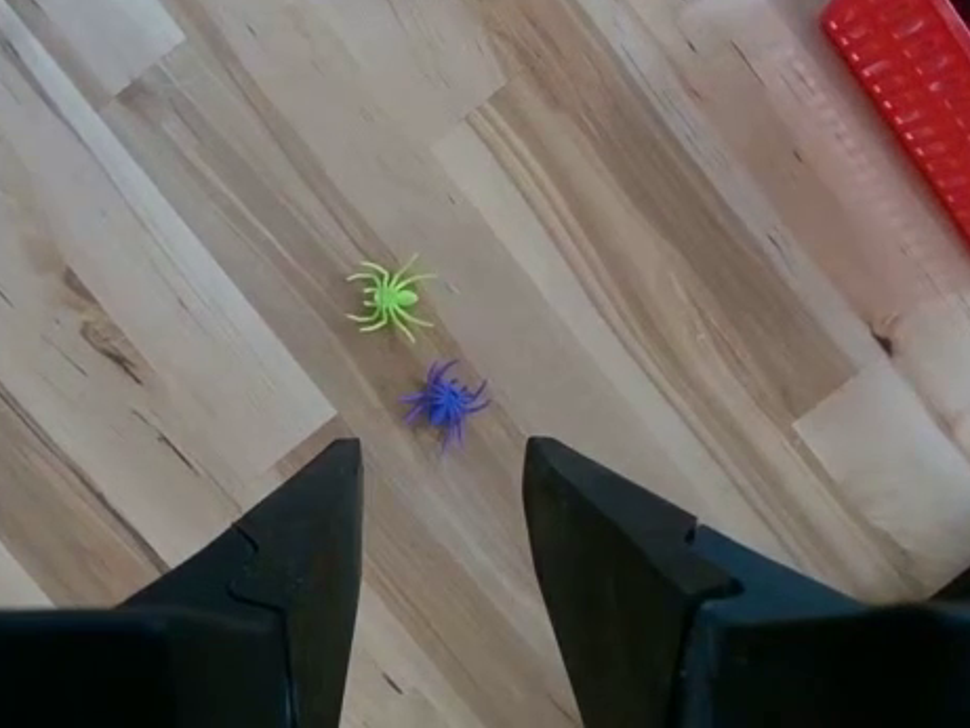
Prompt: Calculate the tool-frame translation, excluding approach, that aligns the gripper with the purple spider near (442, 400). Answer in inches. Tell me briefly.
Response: You'd move 0.4 inches right and 2.1 inches down.

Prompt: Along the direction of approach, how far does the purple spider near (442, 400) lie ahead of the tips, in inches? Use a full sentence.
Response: Depth-wise, along the approach, the purple spider near (442, 400) lies in front of the fingers by 5.5 inches.

